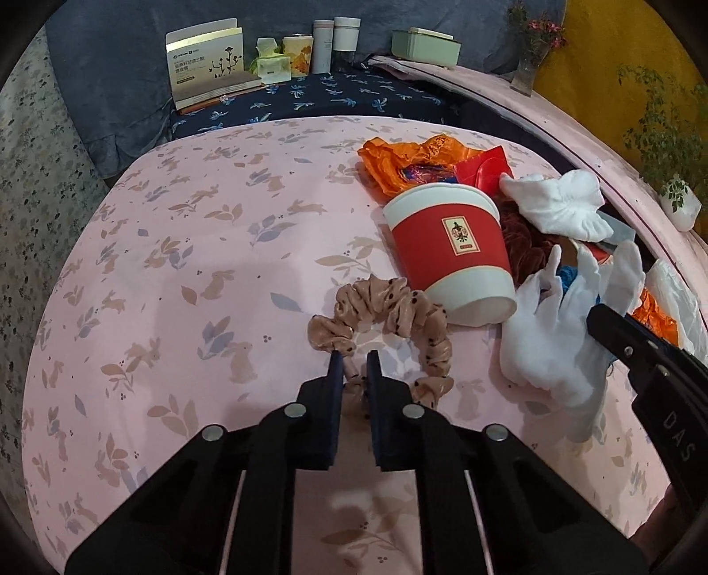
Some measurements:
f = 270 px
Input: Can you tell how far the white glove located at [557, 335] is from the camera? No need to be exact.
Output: Roughly 119 millimetres.
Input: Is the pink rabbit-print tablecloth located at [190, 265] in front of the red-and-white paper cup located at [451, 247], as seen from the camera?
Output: No
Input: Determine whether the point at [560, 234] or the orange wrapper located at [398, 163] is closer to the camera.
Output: The nearer one is the point at [560, 234].
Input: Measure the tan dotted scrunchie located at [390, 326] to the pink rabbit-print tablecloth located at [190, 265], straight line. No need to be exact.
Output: Around 139 millimetres.
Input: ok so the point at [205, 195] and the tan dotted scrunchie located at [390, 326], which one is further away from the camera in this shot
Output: The point at [205, 195] is further away.
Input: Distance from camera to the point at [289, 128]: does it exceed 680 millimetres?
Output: No
